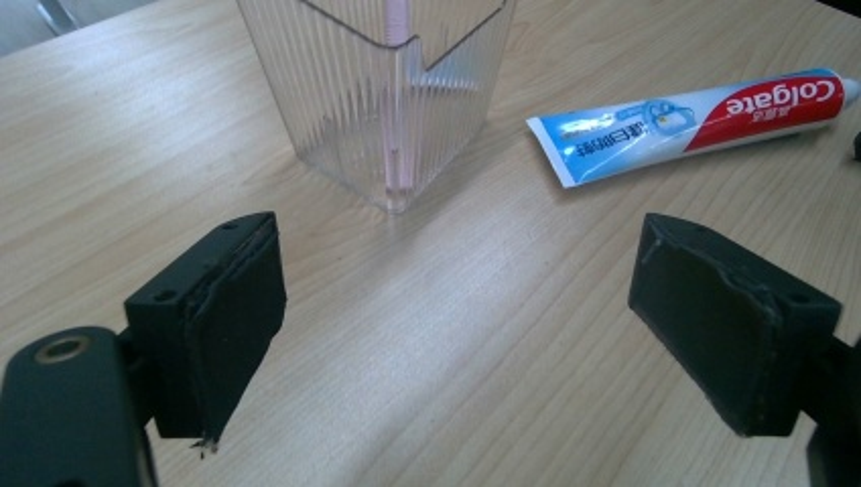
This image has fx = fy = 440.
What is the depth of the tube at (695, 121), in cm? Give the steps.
Real size: about 3.8 cm
Edges: (691, 92), (701, 152)
Size in pixels = sqrt((701 - 691)^2 + (152 - 92)^2) = 61 px
Depth = focal length * real size / size in pixels = 440 * 3.8 / 61 = 27.4 cm
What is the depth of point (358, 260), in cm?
22.8
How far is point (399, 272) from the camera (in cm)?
22.5
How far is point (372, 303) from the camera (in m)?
0.216
